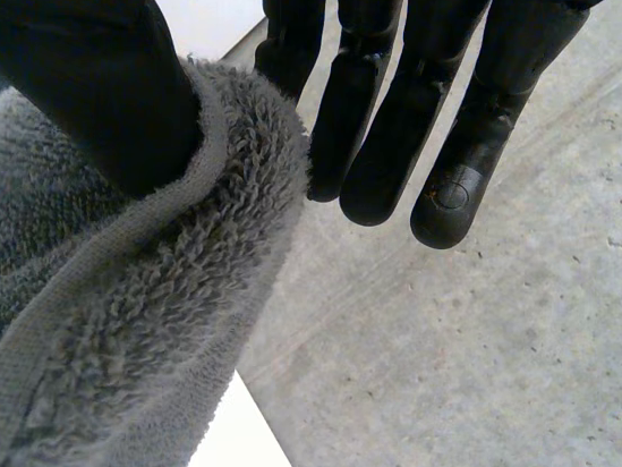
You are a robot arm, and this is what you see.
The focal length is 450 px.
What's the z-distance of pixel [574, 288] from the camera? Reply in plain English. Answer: Approximately 24 in.
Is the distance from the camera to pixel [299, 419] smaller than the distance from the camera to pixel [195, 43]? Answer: yes
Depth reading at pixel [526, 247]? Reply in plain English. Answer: Somewhere near 25 in.
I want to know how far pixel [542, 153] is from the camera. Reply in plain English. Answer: It's 26 in away.
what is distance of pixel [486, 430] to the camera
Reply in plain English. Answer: That's 24 in.
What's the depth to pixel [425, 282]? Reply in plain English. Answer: Roughly 27 in from the viewpoint.
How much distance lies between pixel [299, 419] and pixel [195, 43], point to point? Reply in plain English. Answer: I get 30 in.
